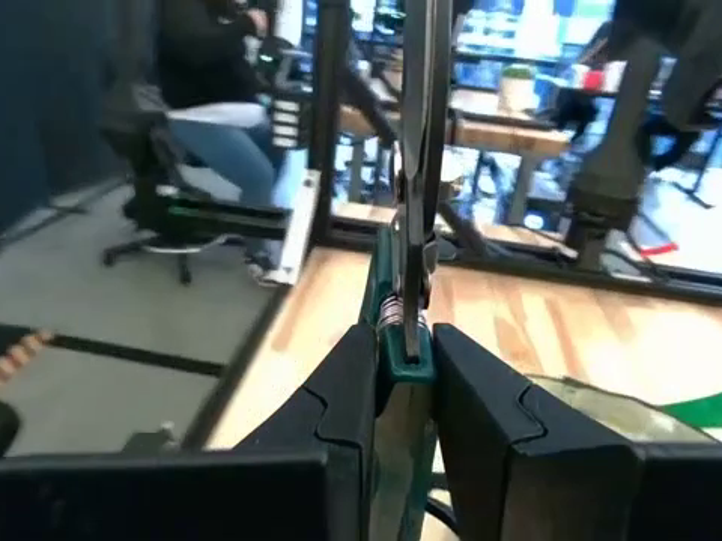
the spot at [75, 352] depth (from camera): 1.6 m
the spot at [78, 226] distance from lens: 2.5 m
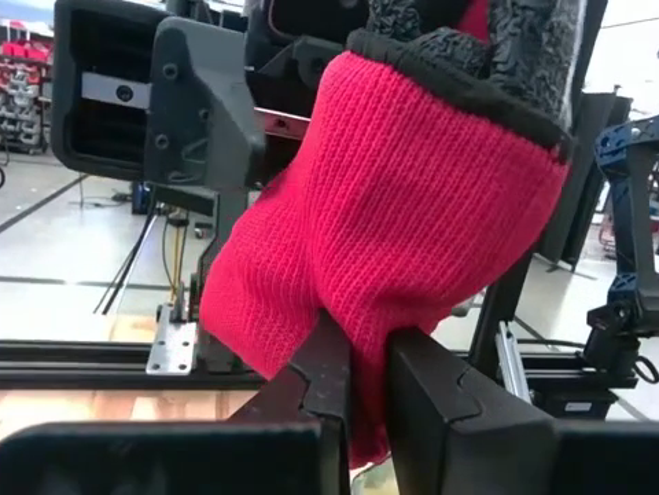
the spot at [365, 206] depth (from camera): 0.1 m
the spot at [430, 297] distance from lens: 0.1 m
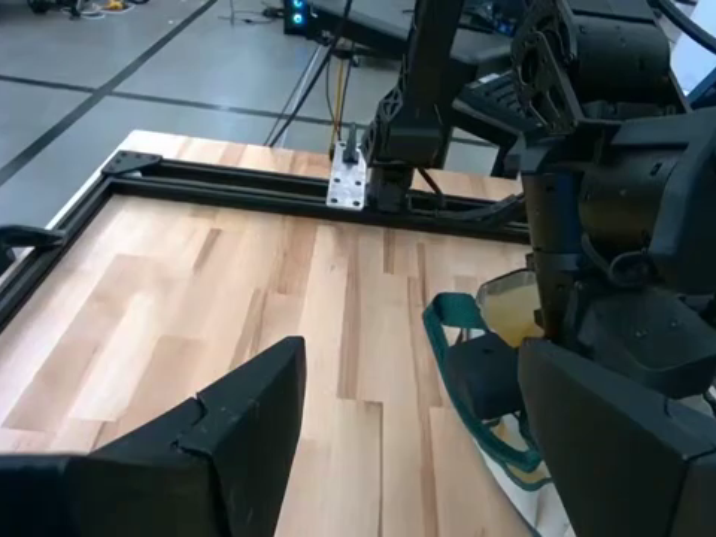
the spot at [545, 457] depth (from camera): 0.1 m
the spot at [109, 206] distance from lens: 0.6 m
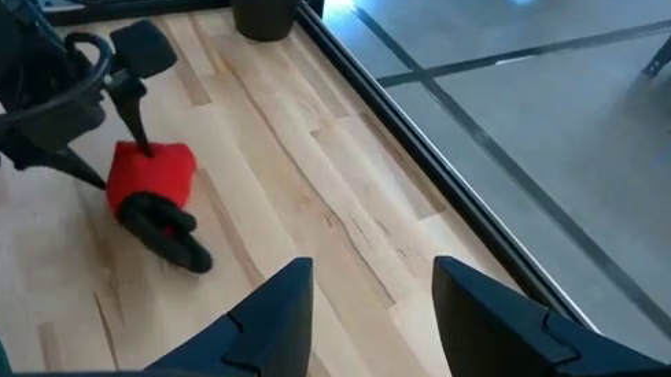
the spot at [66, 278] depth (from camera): 0.4 m
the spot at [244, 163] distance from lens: 0.5 m
